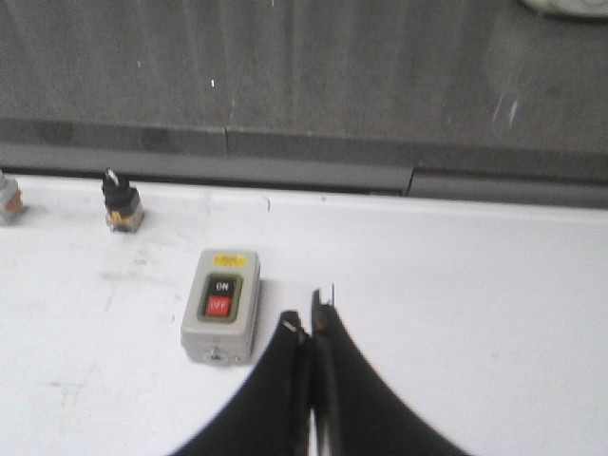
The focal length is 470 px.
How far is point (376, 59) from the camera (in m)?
0.67
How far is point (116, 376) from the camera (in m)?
0.41
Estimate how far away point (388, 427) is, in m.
0.07
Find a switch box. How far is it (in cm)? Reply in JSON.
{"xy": [218, 323], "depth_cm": 38.9}
